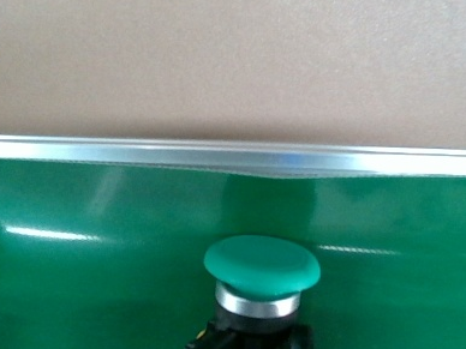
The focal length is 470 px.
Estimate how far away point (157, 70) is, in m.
0.220
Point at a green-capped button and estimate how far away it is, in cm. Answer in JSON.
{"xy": [263, 266], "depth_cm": 16.8}
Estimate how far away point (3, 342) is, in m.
0.211
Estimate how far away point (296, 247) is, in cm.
18.7
